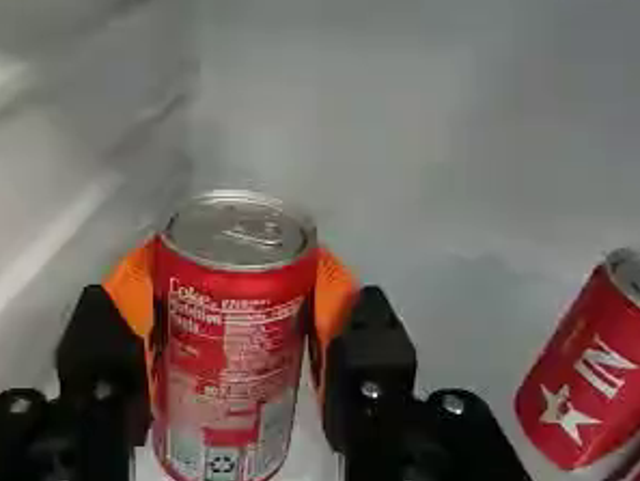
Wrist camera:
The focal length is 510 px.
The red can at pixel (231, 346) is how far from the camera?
173 millimetres

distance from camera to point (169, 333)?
175 millimetres

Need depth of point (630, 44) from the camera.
353 millimetres

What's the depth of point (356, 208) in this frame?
437 millimetres

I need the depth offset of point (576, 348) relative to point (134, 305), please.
104 millimetres

